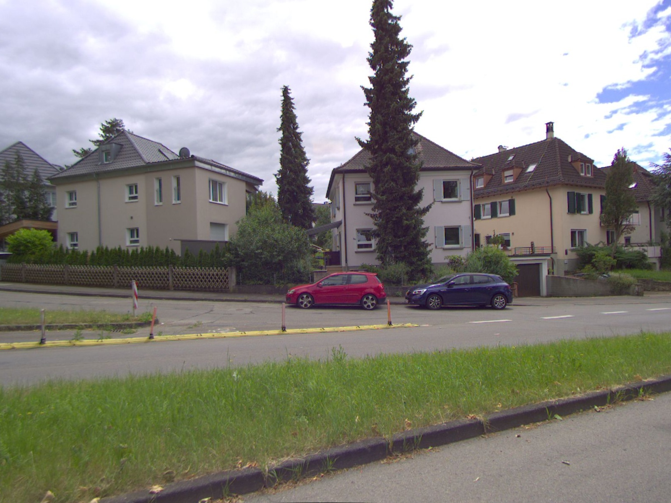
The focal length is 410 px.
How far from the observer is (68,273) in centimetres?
2274

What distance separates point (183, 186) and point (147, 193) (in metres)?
2.81

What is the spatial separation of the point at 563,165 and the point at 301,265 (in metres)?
25.4

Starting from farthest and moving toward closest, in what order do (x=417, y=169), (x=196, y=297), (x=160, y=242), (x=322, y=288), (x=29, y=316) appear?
(x=160, y=242) → (x=417, y=169) → (x=196, y=297) → (x=322, y=288) → (x=29, y=316)

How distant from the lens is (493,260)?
68.7ft

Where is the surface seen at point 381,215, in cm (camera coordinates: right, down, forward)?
(249, -191, 2270)

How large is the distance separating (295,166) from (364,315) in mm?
22258

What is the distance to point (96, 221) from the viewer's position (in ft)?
91.9

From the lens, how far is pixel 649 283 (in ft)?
88.8

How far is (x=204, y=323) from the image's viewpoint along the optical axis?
1115 cm

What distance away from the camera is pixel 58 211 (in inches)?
1148

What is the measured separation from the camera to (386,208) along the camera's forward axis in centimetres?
2215

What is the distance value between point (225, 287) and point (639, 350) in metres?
17.9

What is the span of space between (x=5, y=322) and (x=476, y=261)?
18.7m

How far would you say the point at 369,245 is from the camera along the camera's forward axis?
84.3ft

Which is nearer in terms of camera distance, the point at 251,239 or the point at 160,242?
the point at 251,239

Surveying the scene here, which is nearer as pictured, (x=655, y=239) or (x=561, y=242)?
(x=561, y=242)

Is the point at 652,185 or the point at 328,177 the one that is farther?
the point at 652,185

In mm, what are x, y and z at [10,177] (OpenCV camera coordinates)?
(-25032, -5487, 31320)

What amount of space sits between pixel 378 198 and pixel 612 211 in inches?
739

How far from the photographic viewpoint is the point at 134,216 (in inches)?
1062

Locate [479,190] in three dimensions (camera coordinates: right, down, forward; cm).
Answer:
(1309, -531, 3804)

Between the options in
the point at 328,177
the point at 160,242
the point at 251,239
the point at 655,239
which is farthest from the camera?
the point at 655,239
